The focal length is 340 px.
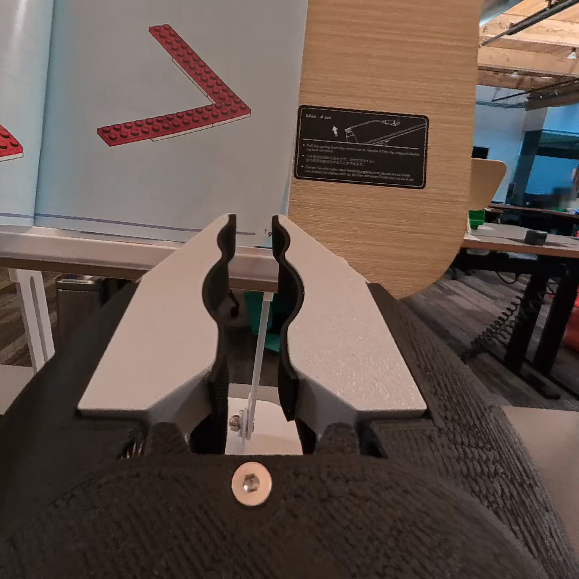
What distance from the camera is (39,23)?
0.137 meters

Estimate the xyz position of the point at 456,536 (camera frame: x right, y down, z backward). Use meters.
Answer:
(0.021, 0.032, -0.052)

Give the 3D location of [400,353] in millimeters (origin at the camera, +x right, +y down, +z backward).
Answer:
(24, 13, -80)

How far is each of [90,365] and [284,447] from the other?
0.234 meters

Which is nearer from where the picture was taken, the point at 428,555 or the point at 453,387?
the point at 428,555

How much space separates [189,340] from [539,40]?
686.7 cm

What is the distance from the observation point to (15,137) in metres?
0.135

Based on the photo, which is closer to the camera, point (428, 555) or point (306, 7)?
point (428, 555)

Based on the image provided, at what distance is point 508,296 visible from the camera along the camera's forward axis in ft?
11.851

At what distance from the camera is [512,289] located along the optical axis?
3.888 meters

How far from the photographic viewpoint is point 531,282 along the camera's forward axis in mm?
1871

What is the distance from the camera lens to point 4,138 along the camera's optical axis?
13.1 cm

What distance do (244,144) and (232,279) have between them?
6.8cm

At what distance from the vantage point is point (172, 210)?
15.8cm

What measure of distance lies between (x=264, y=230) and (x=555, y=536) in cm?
13.4

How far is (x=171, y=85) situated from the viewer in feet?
0.503
